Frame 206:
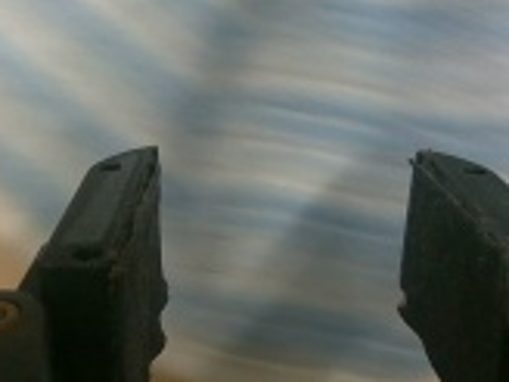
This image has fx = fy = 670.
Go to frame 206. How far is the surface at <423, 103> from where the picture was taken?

Looks like 15.7 cm.

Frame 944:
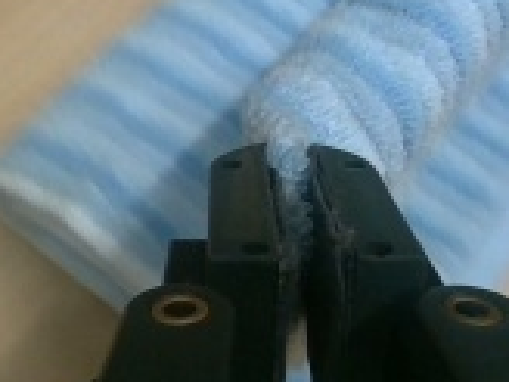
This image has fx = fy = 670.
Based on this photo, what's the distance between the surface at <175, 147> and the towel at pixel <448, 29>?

I get 7.6 cm.

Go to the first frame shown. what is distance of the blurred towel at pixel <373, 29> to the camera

It's about 16.1 cm away.

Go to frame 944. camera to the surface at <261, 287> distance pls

Roughly 8.0 cm.

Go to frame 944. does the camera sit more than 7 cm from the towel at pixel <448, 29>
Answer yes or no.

yes

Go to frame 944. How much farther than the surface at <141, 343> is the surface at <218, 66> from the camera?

The gap is 13.0 cm.

